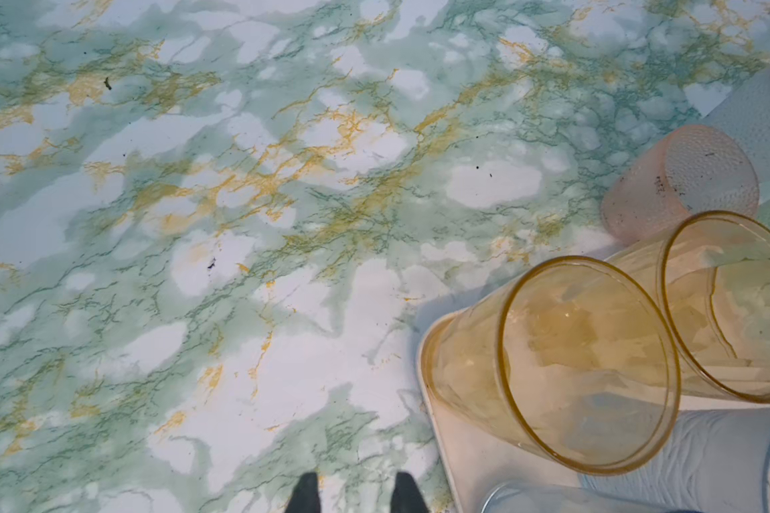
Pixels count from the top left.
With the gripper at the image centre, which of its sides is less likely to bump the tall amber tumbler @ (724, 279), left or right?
Left
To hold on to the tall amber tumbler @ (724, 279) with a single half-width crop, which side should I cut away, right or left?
Left
